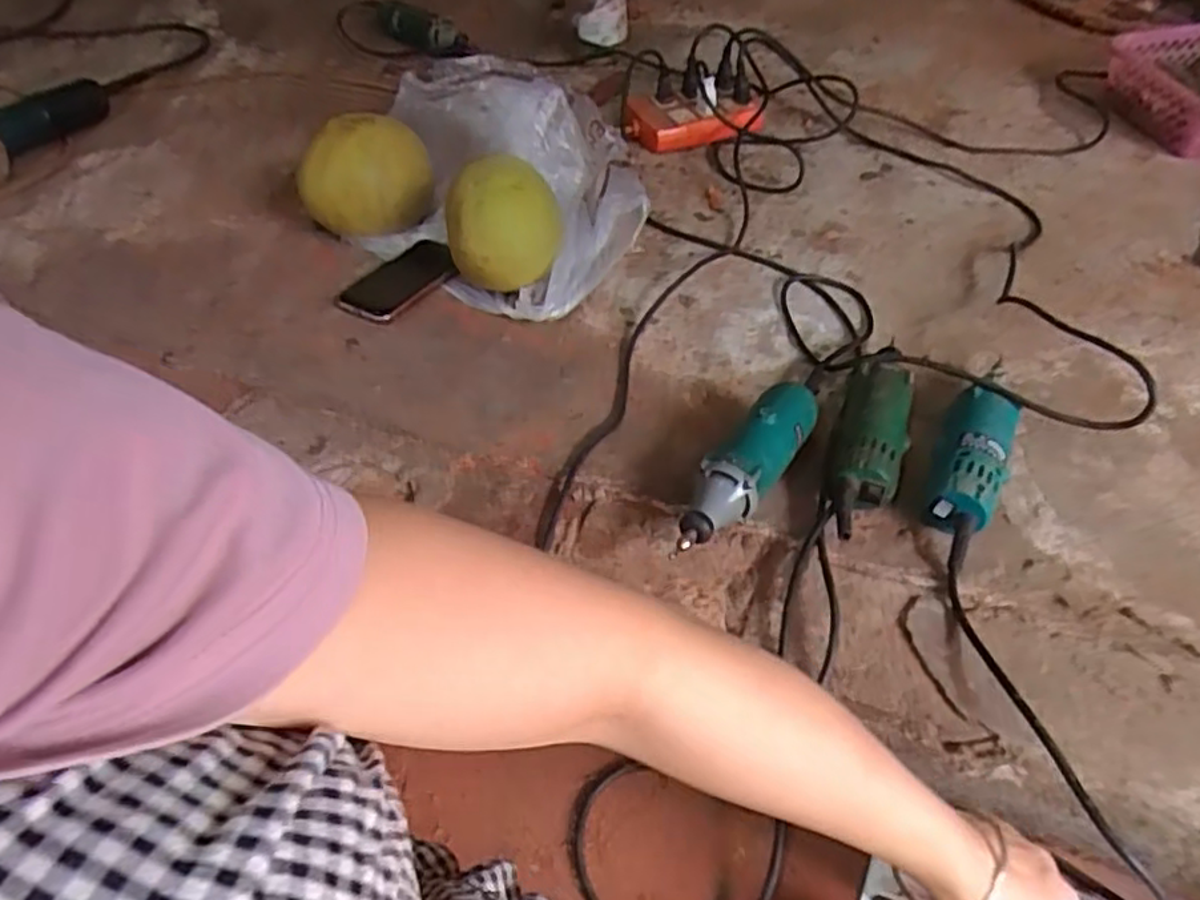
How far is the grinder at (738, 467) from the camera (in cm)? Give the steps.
Opposite edges: (807, 385), (677, 550)
Physical span ≈ 16.7 cm
Span in the image = √((807 - 677)² + (550 - 385)²) = 210 px
Focal length ≈ 780 px
Distance = focal length × physical span / span in the image = 780 × 16.7 / 210 = 62.0 cm
